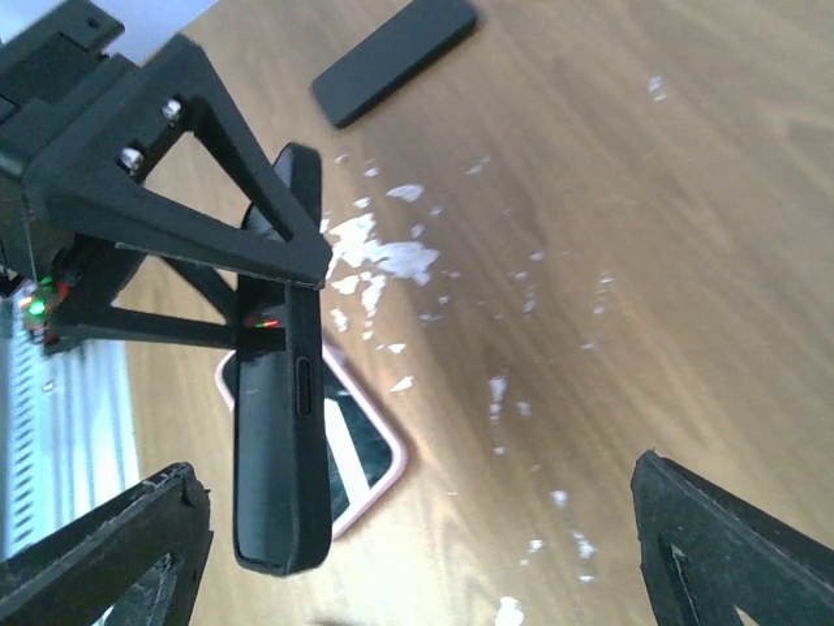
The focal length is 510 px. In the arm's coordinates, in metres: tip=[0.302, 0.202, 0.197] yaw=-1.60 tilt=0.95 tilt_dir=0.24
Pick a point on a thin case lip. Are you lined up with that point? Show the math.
Thin case lip: pixel (345, 521)
Going straight down, the gripper lands at: (552, 531)
Gap right in the image ≈ -0.111 m
Gap up in the image ≈ 0.008 m
Image right, in the arm's axes = (cos(yaw), sin(yaw)) = (cos(-1.60), sin(-1.60)) = (-0.029, -1.000)
Image up, in the arm's axes = (-sin(yaw), cos(yaw)) = (1.000, -0.029)
Move = gap right × image right + gap up × image up = -0.111 × (-0.029, -1.000) + 0.008 × (1.000, -0.029) = (0.011, 0.111) m
Goal = tip + move = (0.302, 0.202) + (0.011, 0.111) = (0.313, 0.313) m
Distance to move = √(0.011² + 0.111²) = 0.112 m
Lined up (within 0.02 m)? 0.112 ≥ 0.02, so no
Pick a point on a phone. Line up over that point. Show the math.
Phone: pixel (430, 26)
Going straight down, the gripper lands at: (552, 531)
Gap right in the image ≈ -0.052 m
Gap up in the image ≈ 0.380 m
Image right, in the arm's axes = (cos(yaw), sin(yaw)) = (cos(-1.60), sin(-1.60)) = (-0.029, -1.000)
Image up, in the arm's axes = (-sin(yaw), cos(yaw)) = (1.000, -0.029)
Move = gap right × image right + gap up × image up = -0.052 × (-0.029, -1.000) + 0.380 × (1.000, -0.029) = (0.382, 0.041) m
Goal = tip + move = (0.302, 0.202) + (0.382, 0.041) = (0.684, 0.243) m
Distance to move = √(0.382² + 0.041²) = 0.384 m
Lined up to begin with (within 0.02 m)? 0.384 ≥ 0.02, so no
